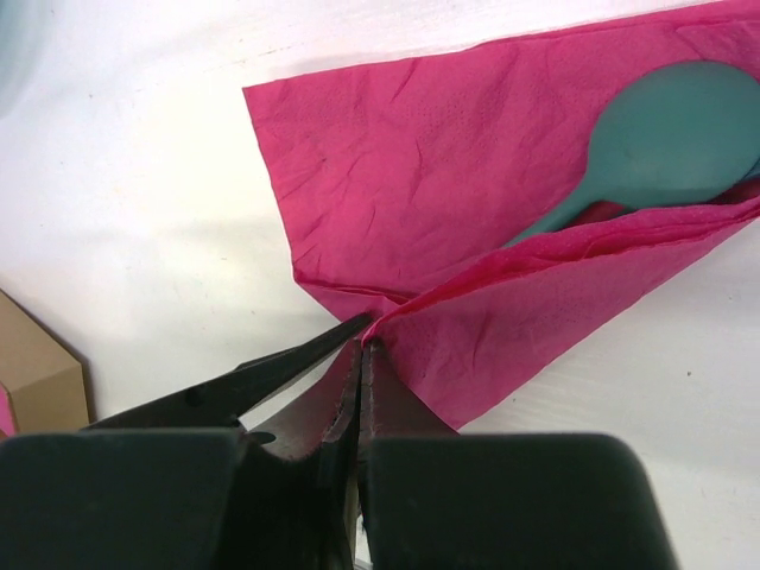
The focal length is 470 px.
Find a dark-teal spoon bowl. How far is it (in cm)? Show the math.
Position in the image: (678, 131)
Edge pixels: (618, 95), (643, 208)
Span in pixels = sqrt((643 - 618)**2 + (208 - 95)**2) = 116 px
Actual span ~ 3.5 cm
Depth = focal length * actual span / span in pixels = 470 * 3.5 / 116 = 14.2 cm
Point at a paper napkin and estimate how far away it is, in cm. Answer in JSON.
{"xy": [451, 178], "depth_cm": 18.2}
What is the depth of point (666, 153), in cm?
13.7
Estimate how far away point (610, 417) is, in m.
0.185
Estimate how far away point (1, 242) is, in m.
0.439
